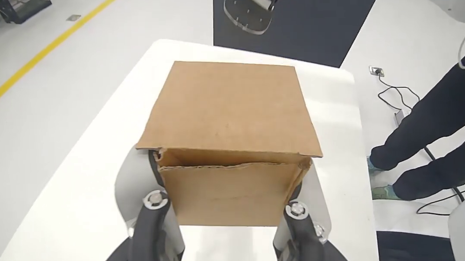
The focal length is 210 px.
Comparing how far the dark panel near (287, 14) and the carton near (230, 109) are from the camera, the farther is the dark panel.
